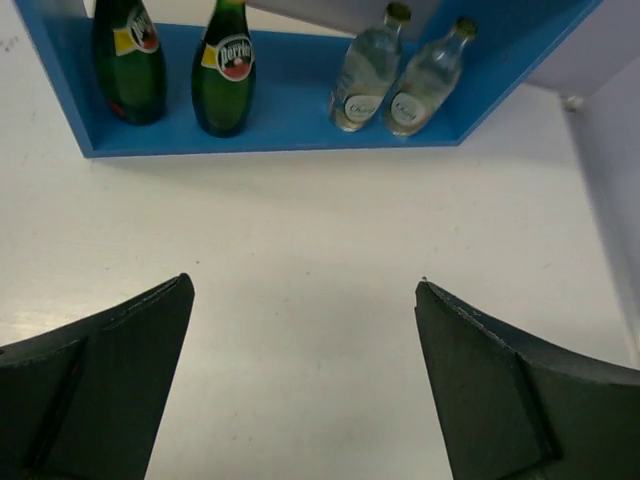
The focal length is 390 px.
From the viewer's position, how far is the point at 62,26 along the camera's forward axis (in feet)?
1.094

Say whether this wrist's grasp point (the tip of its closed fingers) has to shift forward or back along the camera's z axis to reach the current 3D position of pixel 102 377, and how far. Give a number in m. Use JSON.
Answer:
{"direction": "back", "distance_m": 0.060}

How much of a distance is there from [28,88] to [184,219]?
0.235 meters

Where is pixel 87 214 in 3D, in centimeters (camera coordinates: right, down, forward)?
(-24.3, -3.0, 40.8)

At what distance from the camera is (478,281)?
0.514 m

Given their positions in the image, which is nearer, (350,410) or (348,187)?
(350,410)

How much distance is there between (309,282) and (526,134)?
0.471 m

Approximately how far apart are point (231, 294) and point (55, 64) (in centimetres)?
25.7

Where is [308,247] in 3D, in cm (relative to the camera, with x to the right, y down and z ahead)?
(-1.2, 0.6, 46.4)

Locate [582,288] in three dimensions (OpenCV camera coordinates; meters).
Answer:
(0.382, 0.066, 0.560)

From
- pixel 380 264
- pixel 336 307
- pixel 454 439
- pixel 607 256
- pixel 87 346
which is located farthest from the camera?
pixel 607 256

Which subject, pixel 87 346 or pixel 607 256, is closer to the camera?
pixel 87 346

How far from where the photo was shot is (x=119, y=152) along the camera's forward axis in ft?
1.426

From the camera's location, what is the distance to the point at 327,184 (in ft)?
1.653

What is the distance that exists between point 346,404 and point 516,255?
32.3 centimetres

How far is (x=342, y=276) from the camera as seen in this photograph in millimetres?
463

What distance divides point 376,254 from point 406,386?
15.7cm

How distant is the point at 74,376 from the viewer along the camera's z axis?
7.9 cm

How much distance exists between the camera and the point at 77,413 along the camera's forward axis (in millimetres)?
80

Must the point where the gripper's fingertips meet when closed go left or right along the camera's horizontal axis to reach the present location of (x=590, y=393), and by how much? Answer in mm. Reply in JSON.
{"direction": "right", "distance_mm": 44}

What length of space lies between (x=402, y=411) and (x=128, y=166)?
0.408 meters

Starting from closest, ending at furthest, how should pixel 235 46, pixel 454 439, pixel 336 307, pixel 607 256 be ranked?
pixel 454 439 < pixel 235 46 < pixel 336 307 < pixel 607 256

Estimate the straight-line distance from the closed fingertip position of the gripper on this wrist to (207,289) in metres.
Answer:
0.289

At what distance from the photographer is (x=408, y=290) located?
480 mm

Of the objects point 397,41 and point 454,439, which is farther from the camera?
point 397,41

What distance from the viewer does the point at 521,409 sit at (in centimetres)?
7.3

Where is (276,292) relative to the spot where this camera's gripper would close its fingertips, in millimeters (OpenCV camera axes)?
(-41, 38, 284)
